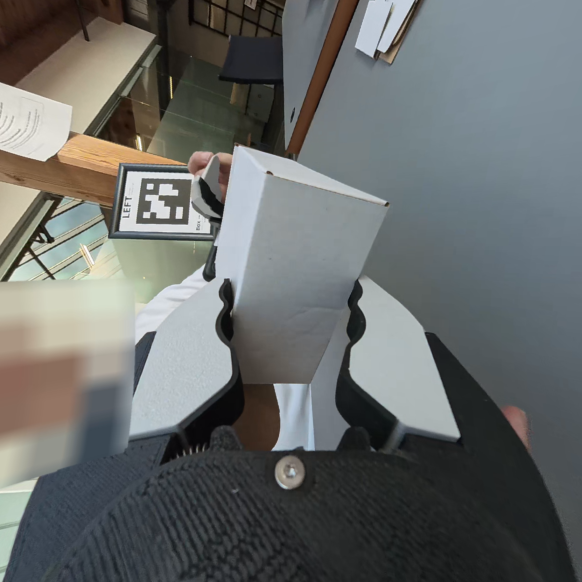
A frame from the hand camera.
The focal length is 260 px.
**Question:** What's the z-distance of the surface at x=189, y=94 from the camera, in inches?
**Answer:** Roughly 161.2in

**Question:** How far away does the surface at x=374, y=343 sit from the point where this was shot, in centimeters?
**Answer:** Roughly 8.5cm

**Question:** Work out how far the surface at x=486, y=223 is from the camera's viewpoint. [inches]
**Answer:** Roughly 6.6in

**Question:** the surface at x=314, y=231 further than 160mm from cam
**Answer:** Nope

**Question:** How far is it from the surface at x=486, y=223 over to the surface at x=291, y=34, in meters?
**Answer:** Roughly 1.148m

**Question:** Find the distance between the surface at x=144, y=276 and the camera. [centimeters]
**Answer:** Roughly 347.9cm

